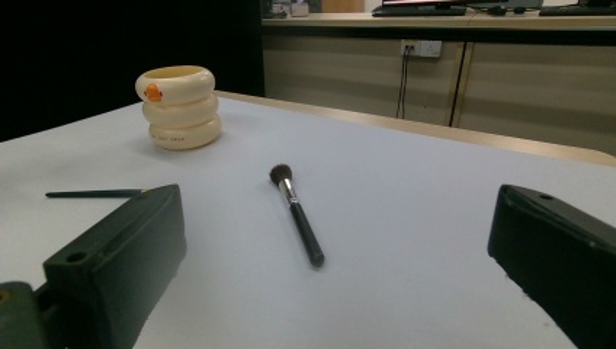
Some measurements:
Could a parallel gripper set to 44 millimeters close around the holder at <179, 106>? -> no
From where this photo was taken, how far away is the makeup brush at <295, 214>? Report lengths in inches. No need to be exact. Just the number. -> 11
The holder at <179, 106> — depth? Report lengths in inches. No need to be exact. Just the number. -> 16
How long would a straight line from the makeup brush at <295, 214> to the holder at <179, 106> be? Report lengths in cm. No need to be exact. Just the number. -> 23
